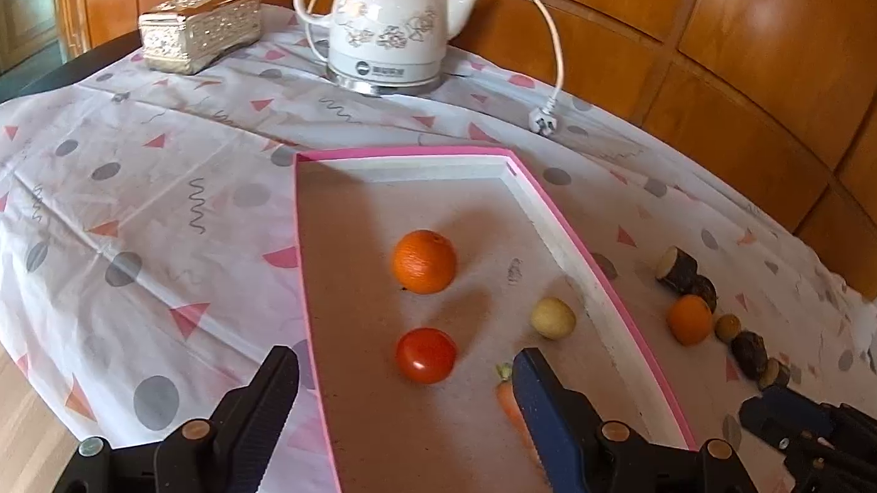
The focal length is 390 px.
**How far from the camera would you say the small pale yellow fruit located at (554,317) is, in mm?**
213 mm.

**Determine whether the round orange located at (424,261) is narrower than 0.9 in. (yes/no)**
No.

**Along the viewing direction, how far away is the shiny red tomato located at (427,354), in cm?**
18.2 cm.

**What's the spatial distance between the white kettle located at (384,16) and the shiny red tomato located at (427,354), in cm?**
35.3 cm.

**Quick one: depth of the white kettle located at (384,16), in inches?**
14.2 in.

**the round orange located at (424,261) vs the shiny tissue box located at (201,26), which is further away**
The shiny tissue box.

